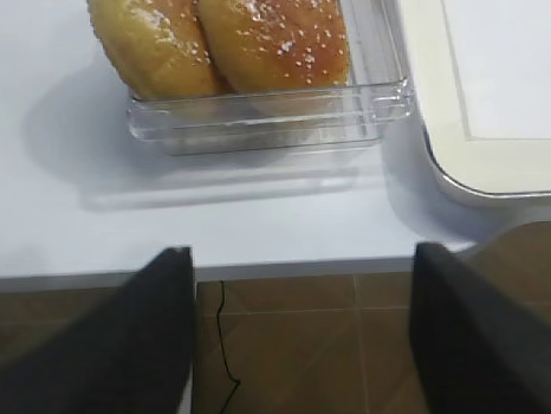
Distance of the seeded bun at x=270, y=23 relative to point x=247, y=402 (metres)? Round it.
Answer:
roughly 0.88 m
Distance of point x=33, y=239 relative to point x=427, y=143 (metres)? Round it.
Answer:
roughly 0.20 m
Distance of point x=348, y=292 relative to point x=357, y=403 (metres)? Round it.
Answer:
roughly 0.20 m
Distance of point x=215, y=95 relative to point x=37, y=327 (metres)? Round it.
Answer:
roughly 0.99 m
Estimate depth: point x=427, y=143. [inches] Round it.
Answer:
roughly 11 in
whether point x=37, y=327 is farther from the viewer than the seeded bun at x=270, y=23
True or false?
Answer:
true
